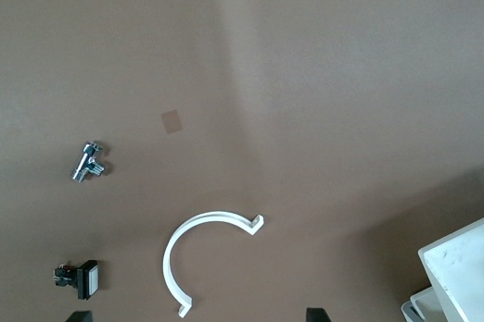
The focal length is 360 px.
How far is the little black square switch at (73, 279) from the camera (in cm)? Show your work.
Physical size ≈ 6.7 cm
Edges: (54, 279), (98, 279)
Size in pixels = 98 − 54 = 44 px
Distance = focal length × physical size / size in pixels = 360 × 6.7 / 44 = 54.8 cm
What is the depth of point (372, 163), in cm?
53.2
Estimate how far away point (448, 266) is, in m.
0.44
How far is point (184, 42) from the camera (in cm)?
48.9
